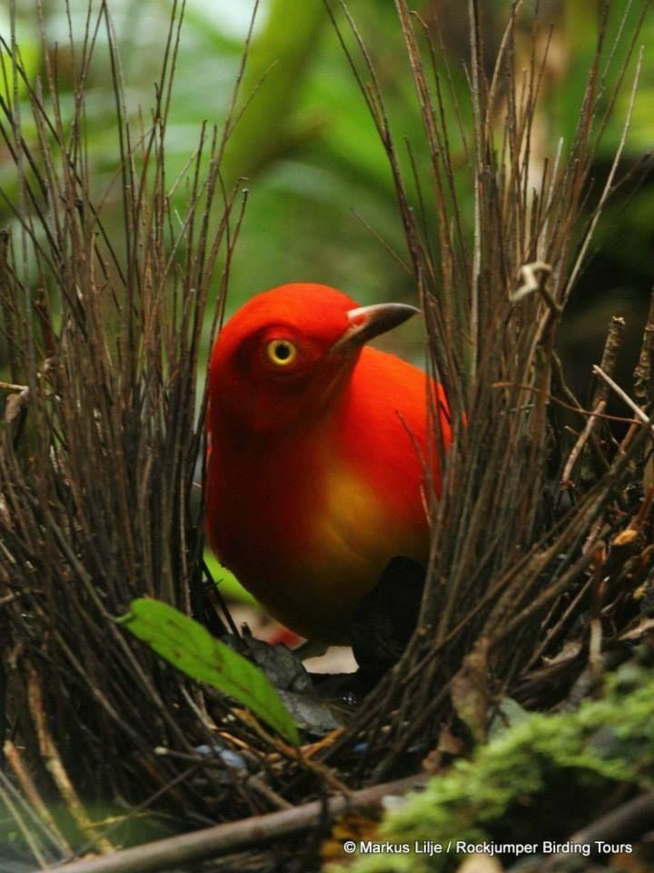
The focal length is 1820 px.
What depth would a depth sensor at the camera report for the green leaf at (207, 661)? A rough figure will do.
0.49 metres
Estimate the physical length of the green leaf at (207, 661) from the picture. A rough figure will do.
0.06 metres
